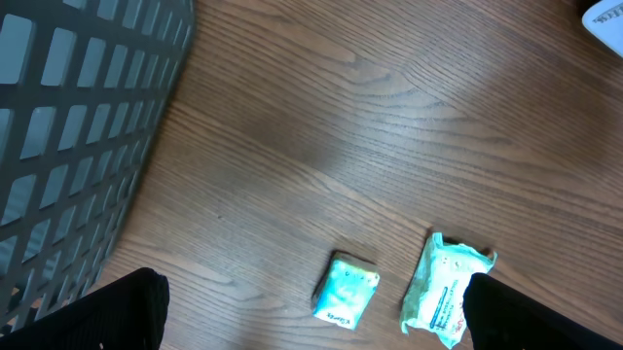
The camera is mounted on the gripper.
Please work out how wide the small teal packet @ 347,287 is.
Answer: 5.5 cm.
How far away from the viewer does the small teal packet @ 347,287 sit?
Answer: 33.8 cm.
